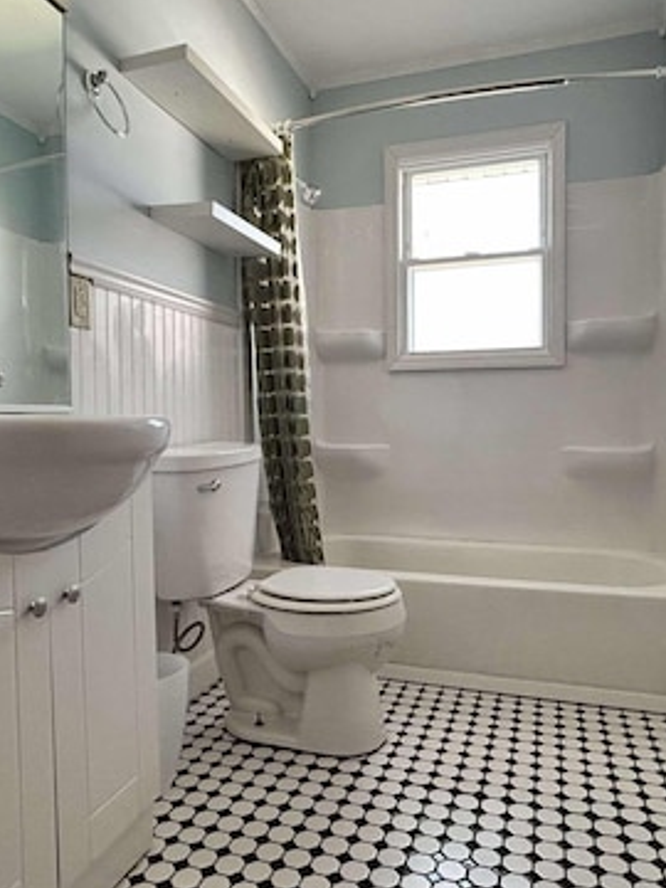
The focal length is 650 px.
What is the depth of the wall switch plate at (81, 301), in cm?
158.7
